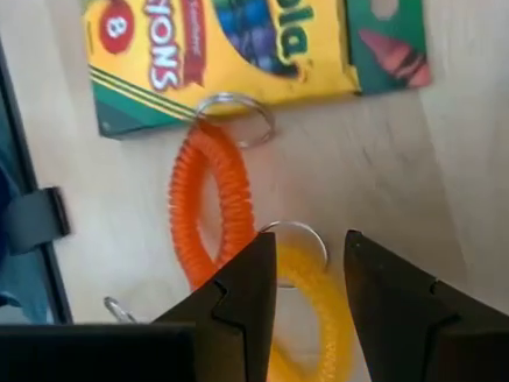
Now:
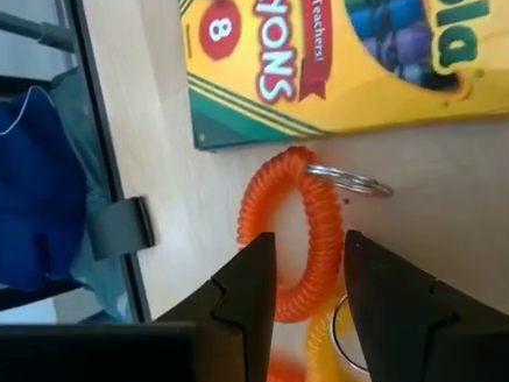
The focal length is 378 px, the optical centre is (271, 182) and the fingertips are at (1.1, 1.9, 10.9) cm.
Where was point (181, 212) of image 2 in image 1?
[93, 201]
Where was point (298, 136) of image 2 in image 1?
[186, 120]
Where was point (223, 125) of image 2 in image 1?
[123, 113]
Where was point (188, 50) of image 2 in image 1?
[90, 46]
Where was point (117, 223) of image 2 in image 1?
[31, 213]
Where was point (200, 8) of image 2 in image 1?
[99, 8]
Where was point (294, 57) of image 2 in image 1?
[177, 51]
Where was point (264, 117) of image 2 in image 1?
[157, 104]
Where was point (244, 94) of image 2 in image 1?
[139, 85]
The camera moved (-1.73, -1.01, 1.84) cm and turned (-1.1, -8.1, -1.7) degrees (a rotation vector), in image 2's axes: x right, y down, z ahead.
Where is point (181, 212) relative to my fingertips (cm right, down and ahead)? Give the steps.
Match in image 1: (93, 201)
Lens distortion: small
Corrected for the turn = (93, 201) rotated by (1.1, 8.1, 1.7) degrees = (154, 189)
Parallax in x = 154 - 181 = -27 px
Pixels from centre = 154 - 271 = -117 px
Depth = (focal length * move right - pixels from centre * move ahead) / parallax = (378 * (-1.73) - (-117) * 1.84) / (-27) = (-653.94 - (-215.28)) / (-27) = -438.66 / (-27) = 16.2 cm
Right of the camera = (x - centre x) * depth / focal length = (181 - 271) * 16.2 / 378 = -3.9 cm
Down from the camera = (y - centre y) * depth / focal length = (212 - 182) * 16.2 / 378 = 1.3 cm
From the fingertips = (right, down, depth) - fingertips = (-3.9, 1.3, 16.2) - (1.1, 1.9, 10.9) = (-5.0, -0.6, 5.3) cm
Would closing now pinch that exact spot? no
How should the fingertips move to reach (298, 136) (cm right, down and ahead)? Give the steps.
Match in image 1: (186, 120)
Lens distortion: small
Corrected for the turn = (186, 120) rotated by (1.1, 8.1, 1.7) degrees = (243, 112)
Parallax in x = 243 - 298 = -55 px
Pixels from centre = 243 - 271 = -28 px
Depth = (focal length * move right - pixels from centre * move ahead) / parallax = (378 * (-1.73) - (-28) * 1.84) / (-55) = (-653.94 - (-51.52)) / (-55) = -602.42 / (-55) = 11.0 cm
Right of the camera = (x - centre x) * depth / focal length = (298 - 271) * 11.0 / 378 = 0.8 cm
Down from the camera = (y - centre y) * depth / focal length = (136 - 182) * 11.0 / 378 = -1.3 cm
From the fingertips = (right, down, depth) - fingertips = (0.8, -1.3, 11.0) - (1.1, 1.9, 10.9) = (-0.3, -3.2, 0.1) cm
Would closing now pinch that exact spot? no
